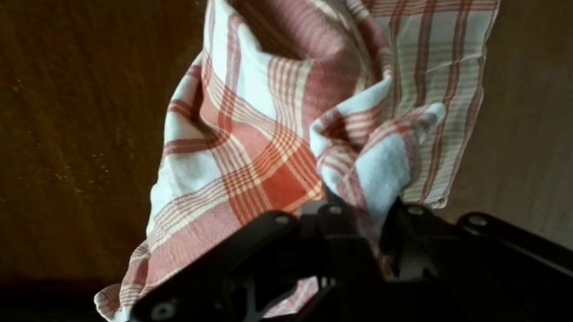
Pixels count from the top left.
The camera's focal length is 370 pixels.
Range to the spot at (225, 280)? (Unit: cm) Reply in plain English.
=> In this image, the depth of the spot at (225, 280) is roughly 9.3cm.
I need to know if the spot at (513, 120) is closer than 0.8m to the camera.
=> Yep
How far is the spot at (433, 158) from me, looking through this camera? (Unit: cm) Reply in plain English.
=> The camera sees the spot at (433, 158) at a depth of 34.8cm.
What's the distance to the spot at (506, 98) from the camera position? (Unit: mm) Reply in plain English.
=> The depth of the spot at (506, 98) is 385mm.
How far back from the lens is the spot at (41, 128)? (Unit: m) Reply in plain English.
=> Measured from the camera, the spot at (41, 128) is 0.274m away.
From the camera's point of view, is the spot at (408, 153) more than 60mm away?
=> Yep
